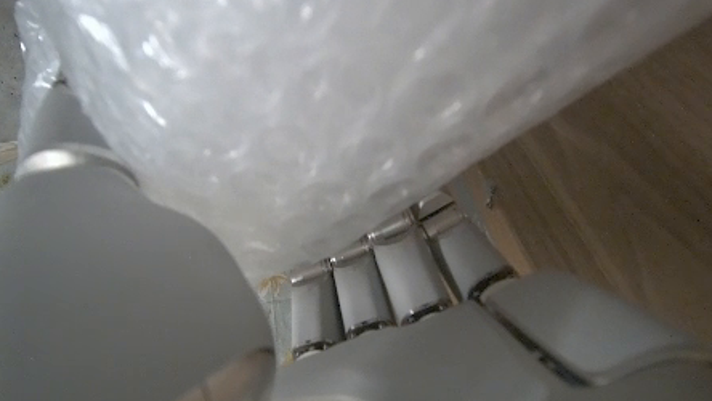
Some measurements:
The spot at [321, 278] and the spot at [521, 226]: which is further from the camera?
the spot at [521, 226]

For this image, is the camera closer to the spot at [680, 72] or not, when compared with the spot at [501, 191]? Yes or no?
yes

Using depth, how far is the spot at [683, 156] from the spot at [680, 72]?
approx. 3.3 centimeters

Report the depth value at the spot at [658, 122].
approx. 18.6 centimeters

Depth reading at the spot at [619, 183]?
approx. 20.6 centimeters

